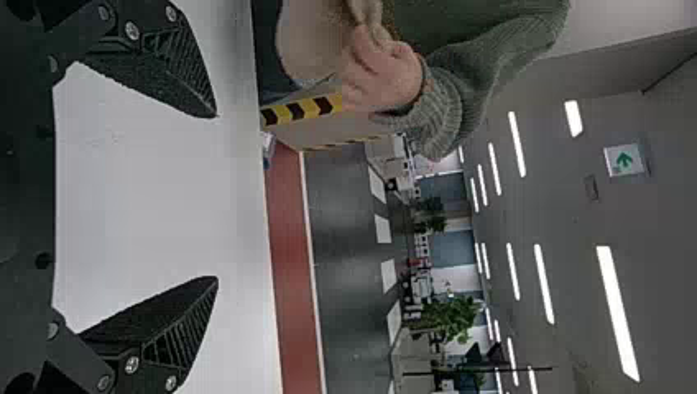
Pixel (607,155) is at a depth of 268 centimeters.
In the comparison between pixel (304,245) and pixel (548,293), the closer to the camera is pixel (304,245).
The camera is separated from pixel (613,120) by 303 centimeters.
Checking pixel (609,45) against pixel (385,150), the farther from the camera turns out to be pixel (385,150).
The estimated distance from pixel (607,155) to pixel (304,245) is 248 centimeters.
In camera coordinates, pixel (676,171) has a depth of 237 centimeters.
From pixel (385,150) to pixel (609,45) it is 562 centimeters.
